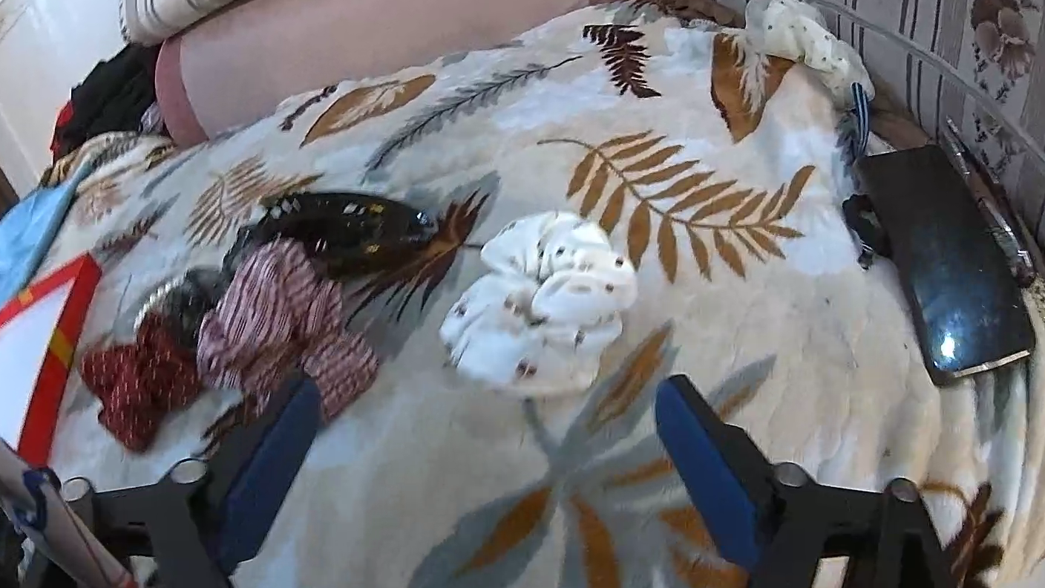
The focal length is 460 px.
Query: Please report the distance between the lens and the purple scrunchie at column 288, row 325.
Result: approximately 18 centimetres
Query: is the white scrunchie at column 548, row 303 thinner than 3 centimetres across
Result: no
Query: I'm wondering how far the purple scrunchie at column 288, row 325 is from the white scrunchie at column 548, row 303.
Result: approximately 11 centimetres
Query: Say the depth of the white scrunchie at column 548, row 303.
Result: approximately 18 centimetres
